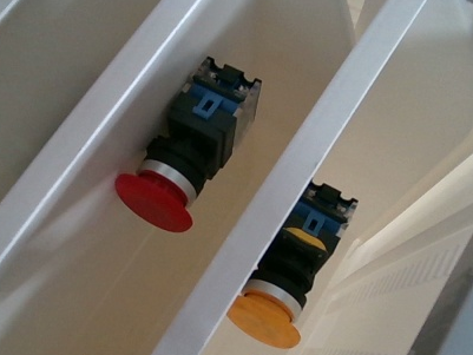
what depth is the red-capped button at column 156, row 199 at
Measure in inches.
about 7.6 in
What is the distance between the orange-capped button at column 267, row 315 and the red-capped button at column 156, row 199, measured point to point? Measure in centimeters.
about 7.0 cm
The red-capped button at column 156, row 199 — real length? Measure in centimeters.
about 3.7 cm
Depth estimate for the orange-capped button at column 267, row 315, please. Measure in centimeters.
about 20.0 cm
